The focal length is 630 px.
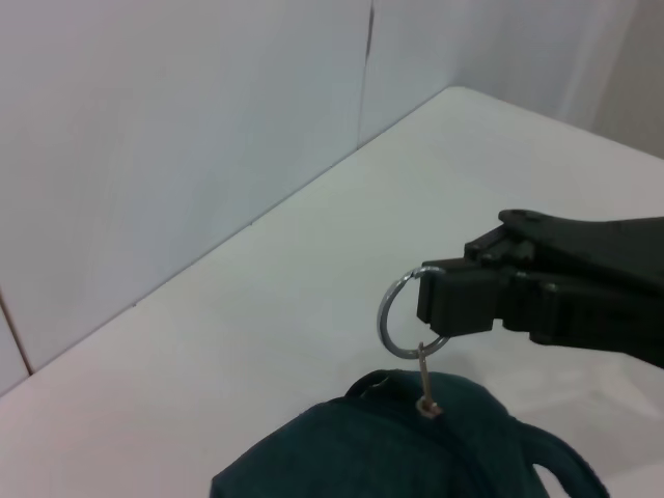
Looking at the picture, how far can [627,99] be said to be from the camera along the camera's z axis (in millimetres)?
1365

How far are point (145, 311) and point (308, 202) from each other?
0.186m

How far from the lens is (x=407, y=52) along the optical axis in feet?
2.089

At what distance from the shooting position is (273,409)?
42.7 centimetres

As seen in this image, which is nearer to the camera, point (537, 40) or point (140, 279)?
point (140, 279)

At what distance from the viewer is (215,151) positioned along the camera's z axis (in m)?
0.472

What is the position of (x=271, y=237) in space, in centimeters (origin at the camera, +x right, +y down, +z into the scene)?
(-4.7, -1.3, 55.0)

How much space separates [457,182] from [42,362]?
1.328ft

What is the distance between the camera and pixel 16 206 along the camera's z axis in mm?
357

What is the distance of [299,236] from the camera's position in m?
0.554

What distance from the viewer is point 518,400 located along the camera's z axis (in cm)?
44.9

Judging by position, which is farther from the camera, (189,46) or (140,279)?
(140,279)

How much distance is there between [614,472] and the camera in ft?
1.338

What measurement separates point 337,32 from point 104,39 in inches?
8.97

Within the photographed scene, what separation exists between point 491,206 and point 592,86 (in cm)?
91.2

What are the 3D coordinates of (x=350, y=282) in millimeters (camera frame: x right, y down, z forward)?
(20, 25, 518)

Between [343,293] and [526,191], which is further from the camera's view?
[526,191]
